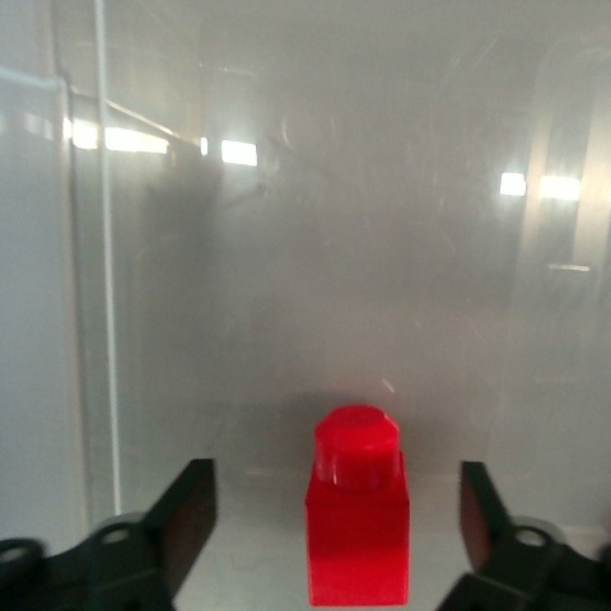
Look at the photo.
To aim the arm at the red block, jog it 8 mm right and 1 mm down.
